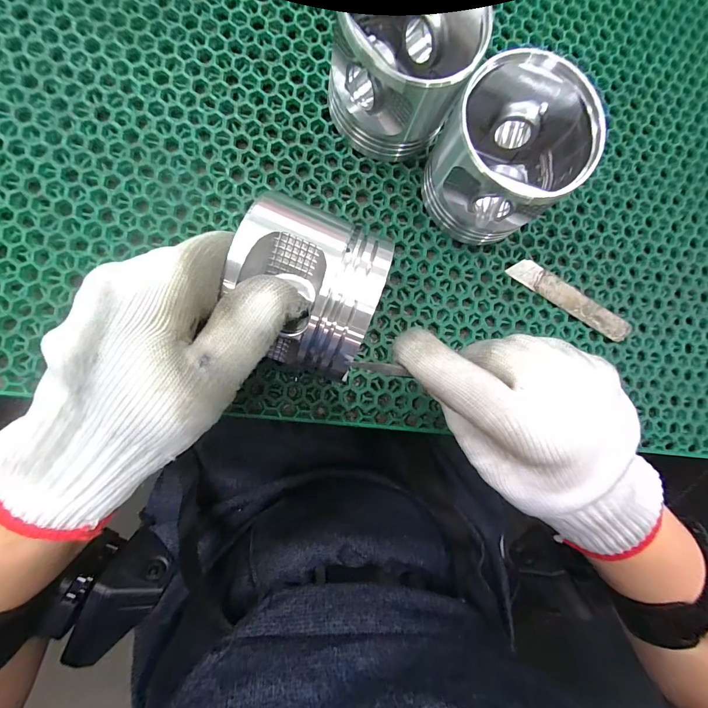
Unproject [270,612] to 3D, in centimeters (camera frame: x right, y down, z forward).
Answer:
(-5.5, 17.1, 21.9)

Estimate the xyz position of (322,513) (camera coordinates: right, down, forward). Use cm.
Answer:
(-2.9, 14.4, 30.0)

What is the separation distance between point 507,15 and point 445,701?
1.381 feet

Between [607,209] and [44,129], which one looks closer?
[44,129]

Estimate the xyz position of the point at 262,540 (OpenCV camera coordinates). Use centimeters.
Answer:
(-8.1, 16.3, 29.1)

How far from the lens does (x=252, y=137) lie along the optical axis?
0.710ft

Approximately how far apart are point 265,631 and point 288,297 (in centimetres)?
21.3

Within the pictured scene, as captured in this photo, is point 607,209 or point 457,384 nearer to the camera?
point 457,384

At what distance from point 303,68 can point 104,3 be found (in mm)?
179

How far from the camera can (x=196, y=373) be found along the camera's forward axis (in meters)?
0.120

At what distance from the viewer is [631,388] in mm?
249

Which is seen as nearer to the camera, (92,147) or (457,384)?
(457,384)

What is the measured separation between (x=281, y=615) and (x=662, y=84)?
48.8 cm

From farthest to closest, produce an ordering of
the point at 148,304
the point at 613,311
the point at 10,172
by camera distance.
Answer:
the point at 613,311, the point at 10,172, the point at 148,304

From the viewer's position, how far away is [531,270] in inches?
9.45

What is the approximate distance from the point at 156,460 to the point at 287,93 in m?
0.236

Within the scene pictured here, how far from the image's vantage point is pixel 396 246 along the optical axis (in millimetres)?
232

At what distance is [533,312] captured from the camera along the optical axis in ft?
0.796

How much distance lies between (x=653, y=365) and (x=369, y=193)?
0.248m

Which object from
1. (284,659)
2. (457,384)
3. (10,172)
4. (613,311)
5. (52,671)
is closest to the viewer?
(457,384)

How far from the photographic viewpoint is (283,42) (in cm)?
22.2

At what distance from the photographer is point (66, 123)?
0.200 m

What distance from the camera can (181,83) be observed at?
0.212 metres
